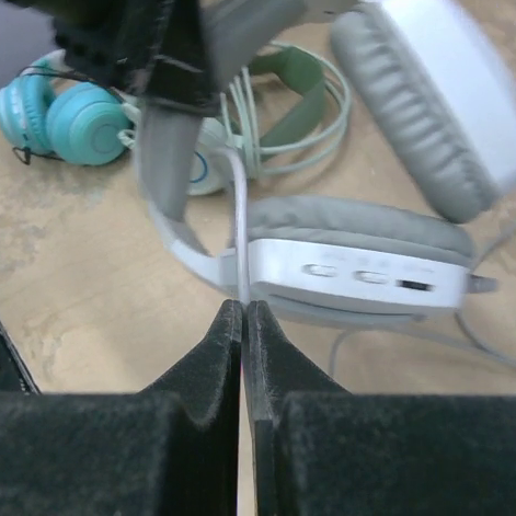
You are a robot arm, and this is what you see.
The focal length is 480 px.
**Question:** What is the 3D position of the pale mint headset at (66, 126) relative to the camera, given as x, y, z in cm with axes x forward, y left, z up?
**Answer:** 47.3, 18.5, 13.4

